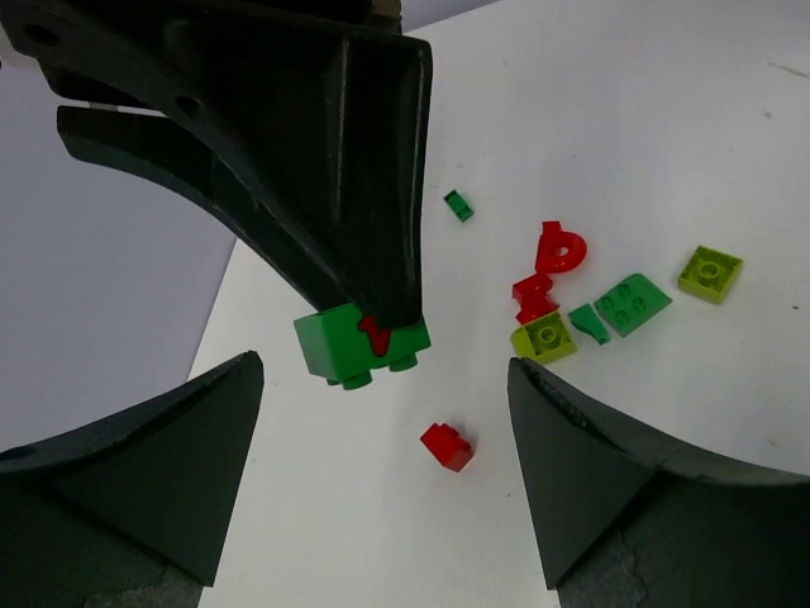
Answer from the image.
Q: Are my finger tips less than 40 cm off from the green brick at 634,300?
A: Yes.
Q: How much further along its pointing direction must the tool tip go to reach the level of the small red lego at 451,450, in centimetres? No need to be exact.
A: 8 cm.
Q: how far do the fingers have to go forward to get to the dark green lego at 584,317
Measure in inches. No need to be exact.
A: 7 in.
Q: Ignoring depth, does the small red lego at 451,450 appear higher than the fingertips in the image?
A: No.
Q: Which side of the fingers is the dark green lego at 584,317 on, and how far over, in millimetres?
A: Right by 148 mm.
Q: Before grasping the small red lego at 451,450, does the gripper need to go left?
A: No.
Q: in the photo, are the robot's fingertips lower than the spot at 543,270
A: Yes.
